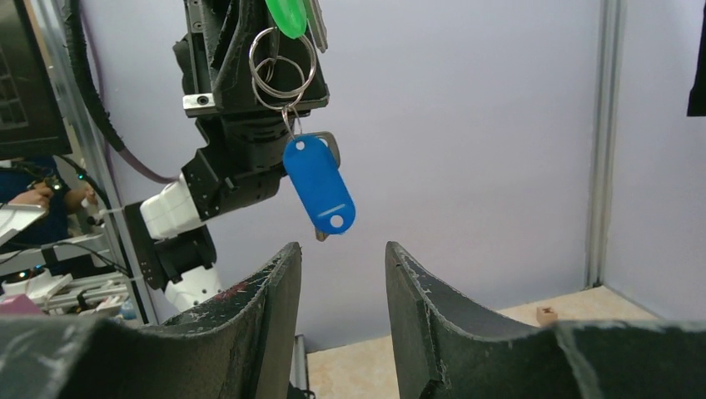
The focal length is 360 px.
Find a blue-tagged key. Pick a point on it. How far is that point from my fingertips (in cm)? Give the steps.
Where the fingertips would meet: pixel (343, 251), depth ≈ 14.9 cm
Blue-tagged key: pixel (307, 158), depth ≈ 15.6 cm
Ahead = object depth - fingertip depth = 15.6 - 14.9 = 0.7 cm
Right of the fingertips ≈ -1.6 cm
Down from the fingertips ≈ -3.9 cm
Total distance = √(ahead² + right² + down²) = √(0.7² + (-1.6)² + (-3.9)²) = 4.3 cm
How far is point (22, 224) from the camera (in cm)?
48.1
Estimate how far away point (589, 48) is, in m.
0.739
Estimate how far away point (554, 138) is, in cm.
78.0
